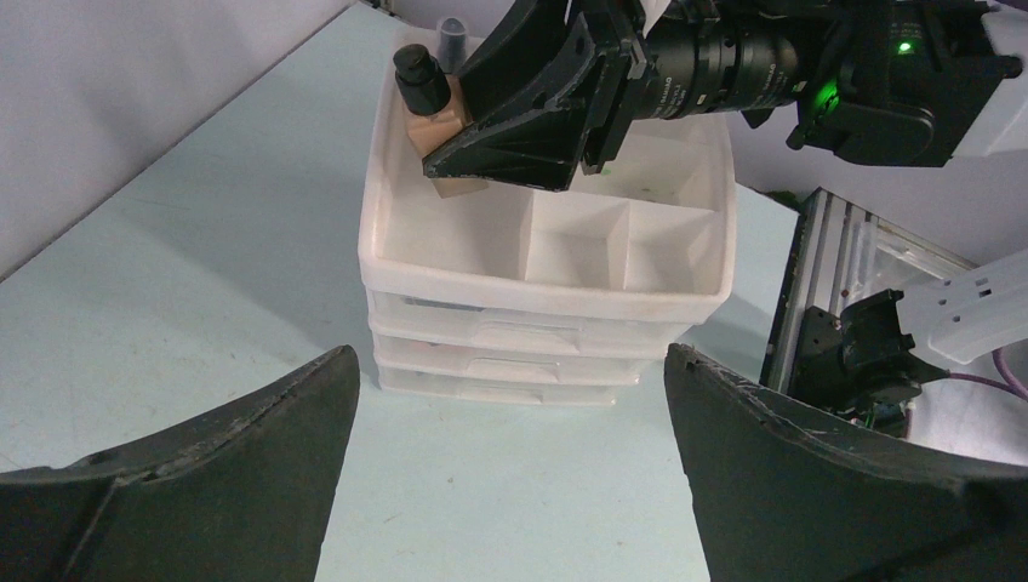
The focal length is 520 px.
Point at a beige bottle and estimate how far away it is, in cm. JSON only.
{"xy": [429, 90], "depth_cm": 25.1}
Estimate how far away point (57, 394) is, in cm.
44.4
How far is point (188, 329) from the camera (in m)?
0.490
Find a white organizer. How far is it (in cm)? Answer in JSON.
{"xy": [541, 287], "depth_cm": 31.7}
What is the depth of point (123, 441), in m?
0.436
